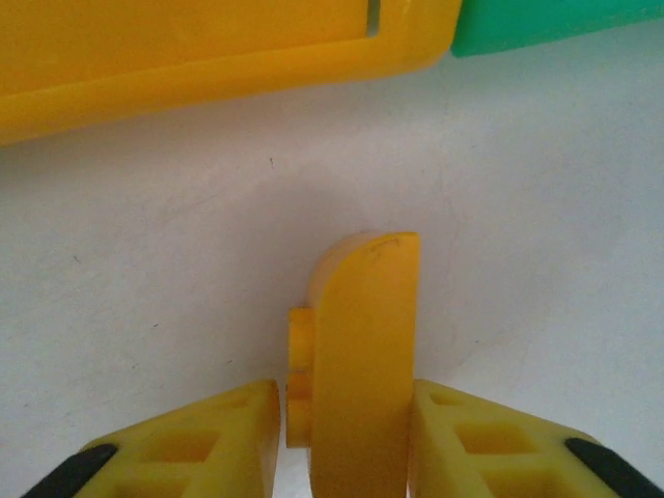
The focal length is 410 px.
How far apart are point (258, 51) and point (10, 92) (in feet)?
0.13

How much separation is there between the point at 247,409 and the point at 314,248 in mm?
44

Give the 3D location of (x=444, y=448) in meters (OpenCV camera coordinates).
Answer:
(0.017, 0.030, 0.062)

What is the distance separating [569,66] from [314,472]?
0.398 ft

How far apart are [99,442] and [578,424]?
12.3cm

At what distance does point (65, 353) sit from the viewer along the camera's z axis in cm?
9.9

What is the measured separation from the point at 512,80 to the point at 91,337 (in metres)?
0.13

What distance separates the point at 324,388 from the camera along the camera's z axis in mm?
75

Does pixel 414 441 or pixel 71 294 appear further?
pixel 71 294

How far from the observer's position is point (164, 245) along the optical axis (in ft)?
0.33

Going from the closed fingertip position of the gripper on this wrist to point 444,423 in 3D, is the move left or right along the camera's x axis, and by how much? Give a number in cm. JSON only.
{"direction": "right", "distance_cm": 1.8}

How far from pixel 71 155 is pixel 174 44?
2.03 inches

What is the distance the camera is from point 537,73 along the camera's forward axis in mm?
111

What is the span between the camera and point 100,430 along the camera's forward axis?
0.329 ft

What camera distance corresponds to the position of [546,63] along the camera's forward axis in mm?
112

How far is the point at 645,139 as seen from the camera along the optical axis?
0.12 m

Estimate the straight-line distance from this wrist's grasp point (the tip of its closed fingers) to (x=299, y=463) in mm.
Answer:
28

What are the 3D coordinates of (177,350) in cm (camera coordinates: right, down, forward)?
(-3.9, 2.6, 10.2)

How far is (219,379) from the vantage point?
10.4cm

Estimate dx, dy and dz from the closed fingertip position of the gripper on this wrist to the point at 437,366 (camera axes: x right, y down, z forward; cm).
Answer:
(2.7, -0.3, 1.8)

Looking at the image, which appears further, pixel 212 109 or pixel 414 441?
pixel 212 109

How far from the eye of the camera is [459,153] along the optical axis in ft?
0.36

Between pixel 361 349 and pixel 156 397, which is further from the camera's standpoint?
pixel 156 397

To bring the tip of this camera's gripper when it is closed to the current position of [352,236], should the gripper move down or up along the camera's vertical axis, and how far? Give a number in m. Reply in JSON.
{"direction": "up", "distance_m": 0.038}

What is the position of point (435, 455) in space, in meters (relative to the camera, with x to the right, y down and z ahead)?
(0.016, 0.032, 0.063)
